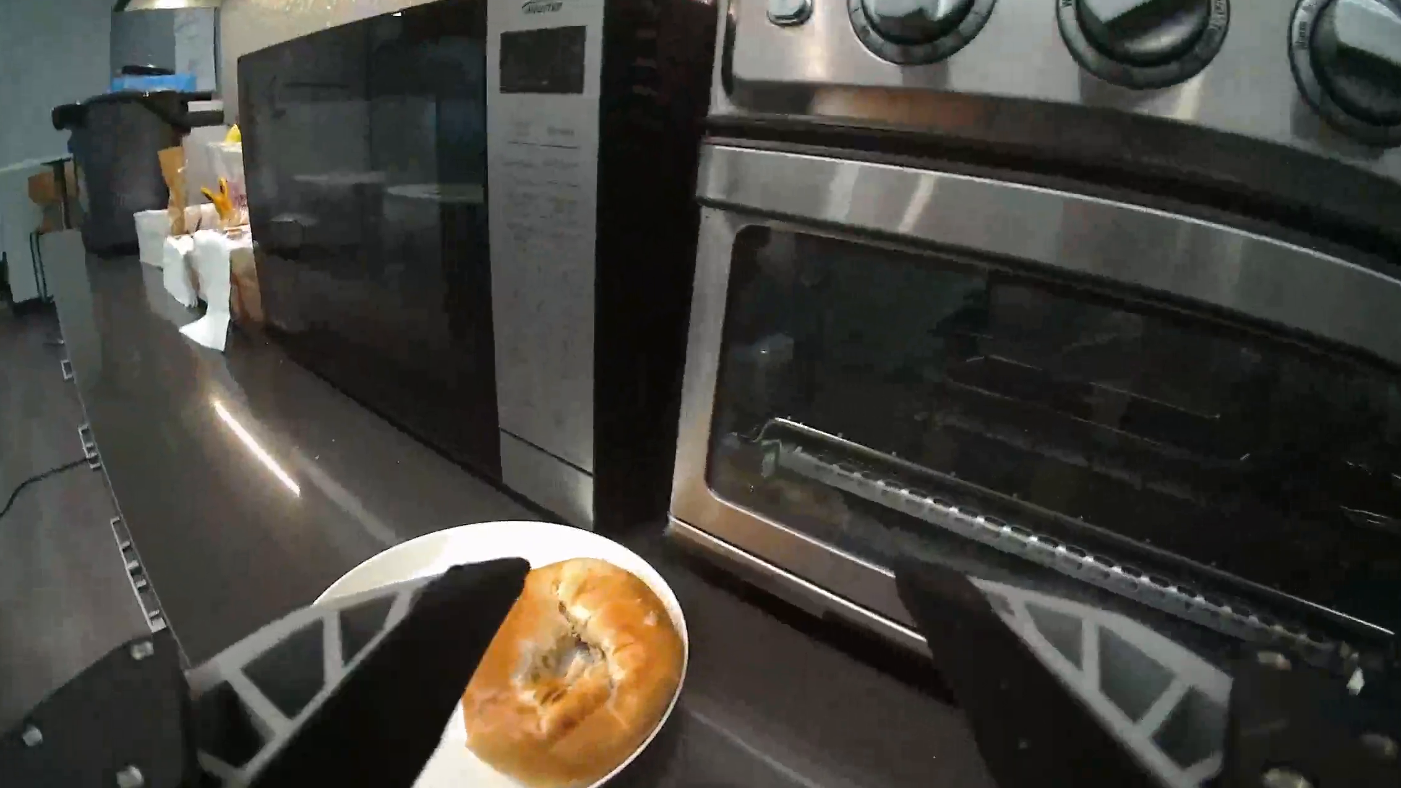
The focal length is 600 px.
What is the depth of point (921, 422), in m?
0.239
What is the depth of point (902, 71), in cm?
19.5
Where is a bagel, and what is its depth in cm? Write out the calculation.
Pixel: (575, 679)
Endpoints: (520, 781), (633, 576)
Size in the image = sqrt((633 - 520)^2 + (781 - 576)^2) = 234 px
Actual size ≈ 9.7 cm
Distance from the camera = focal length * actual size / size in the image = 600 * 9.7 / 234 = 24.9 cm
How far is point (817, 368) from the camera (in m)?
0.257
